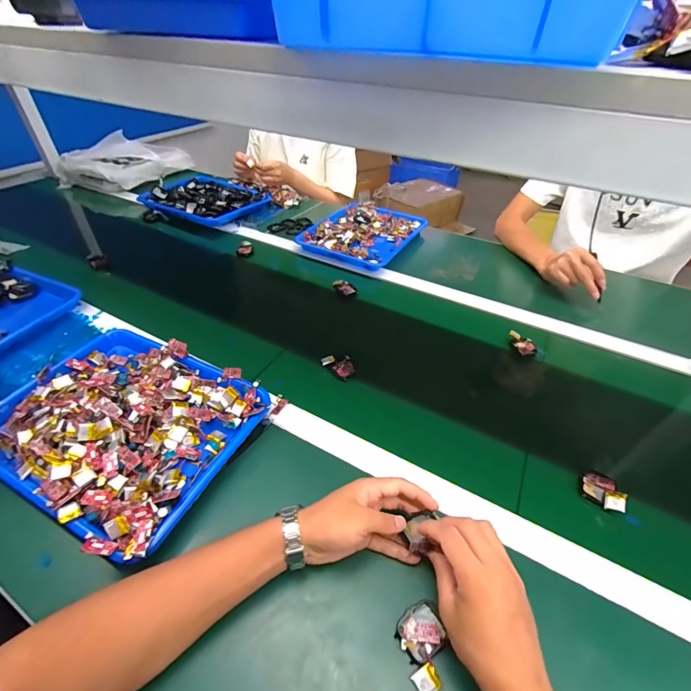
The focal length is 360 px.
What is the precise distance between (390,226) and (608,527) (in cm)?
77.5

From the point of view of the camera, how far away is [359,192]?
245.2 cm

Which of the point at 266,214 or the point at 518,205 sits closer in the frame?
the point at 518,205

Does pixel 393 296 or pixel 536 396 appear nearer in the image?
pixel 393 296

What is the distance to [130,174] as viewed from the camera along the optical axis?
43.23 inches

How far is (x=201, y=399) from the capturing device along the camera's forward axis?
1.670 feet

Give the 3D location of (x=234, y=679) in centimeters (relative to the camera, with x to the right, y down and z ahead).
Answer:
(-9.6, 28.9, 31.0)

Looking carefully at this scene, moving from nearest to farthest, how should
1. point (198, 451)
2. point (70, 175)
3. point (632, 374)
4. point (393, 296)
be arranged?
point (198, 451) < point (393, 296) < point (632, 374) < point (70, 175)

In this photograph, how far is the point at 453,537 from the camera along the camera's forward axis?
316 mm

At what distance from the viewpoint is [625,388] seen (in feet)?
3.35

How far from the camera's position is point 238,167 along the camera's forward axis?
1.06 m

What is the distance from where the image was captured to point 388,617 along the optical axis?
0.35m

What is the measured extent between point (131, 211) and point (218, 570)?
116.8cm

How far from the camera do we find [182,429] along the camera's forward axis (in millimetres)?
465

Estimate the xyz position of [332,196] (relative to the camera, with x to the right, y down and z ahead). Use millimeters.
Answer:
(-41, -470, 1131)

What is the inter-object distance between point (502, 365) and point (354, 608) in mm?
1019

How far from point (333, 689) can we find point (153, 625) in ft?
0.54

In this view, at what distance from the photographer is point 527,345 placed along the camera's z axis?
2.089ft

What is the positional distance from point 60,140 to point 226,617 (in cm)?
136.9

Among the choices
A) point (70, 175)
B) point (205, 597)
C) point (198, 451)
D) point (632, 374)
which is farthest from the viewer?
point (70, 175)

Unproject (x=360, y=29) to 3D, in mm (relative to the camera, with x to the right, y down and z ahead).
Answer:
(9, -188, 213)

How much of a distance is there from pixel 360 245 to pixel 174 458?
0.63 m

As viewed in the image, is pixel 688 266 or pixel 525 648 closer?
pixel 525 648
